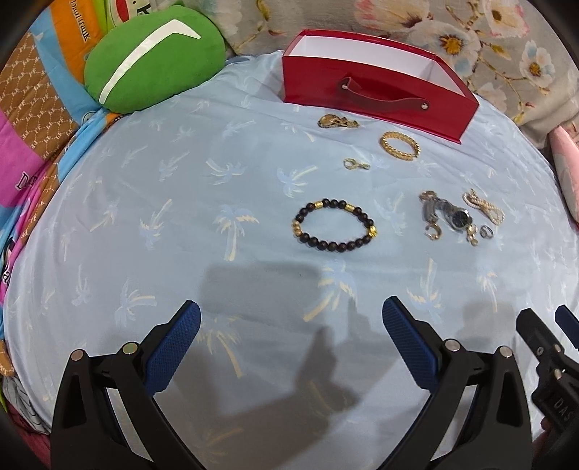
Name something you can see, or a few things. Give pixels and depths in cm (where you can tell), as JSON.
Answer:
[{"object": "beaded bracelet", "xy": [335, 228]}, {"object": "red box", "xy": [376, 94], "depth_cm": 27.2}]

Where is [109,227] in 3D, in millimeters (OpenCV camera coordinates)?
(-209, -8, 196)

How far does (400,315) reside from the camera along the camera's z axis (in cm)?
8.9

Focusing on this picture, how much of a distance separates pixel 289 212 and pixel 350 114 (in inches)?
8.43

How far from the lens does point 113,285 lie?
0.162 metres

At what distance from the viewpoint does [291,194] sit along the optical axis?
21.6 cm

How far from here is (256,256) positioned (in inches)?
7.14

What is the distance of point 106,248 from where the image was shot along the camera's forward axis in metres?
0.183

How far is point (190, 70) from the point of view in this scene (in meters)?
0.369

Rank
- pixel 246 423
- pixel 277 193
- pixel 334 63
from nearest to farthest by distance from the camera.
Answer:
pixel 246 423
pixel 277 193
pixel 334 63

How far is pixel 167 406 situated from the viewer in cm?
11.2

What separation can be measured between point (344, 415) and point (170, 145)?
36.6 centimetres

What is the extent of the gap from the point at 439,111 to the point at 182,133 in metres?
0.408

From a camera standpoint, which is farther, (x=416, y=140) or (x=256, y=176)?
(x=416, y=140)

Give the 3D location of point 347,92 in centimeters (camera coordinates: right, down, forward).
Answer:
(8.3, -20.1, 26.0)

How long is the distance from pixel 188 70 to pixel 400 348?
0.583 meters

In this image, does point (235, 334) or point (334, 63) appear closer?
point (235, 334)

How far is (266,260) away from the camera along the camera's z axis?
0.179m
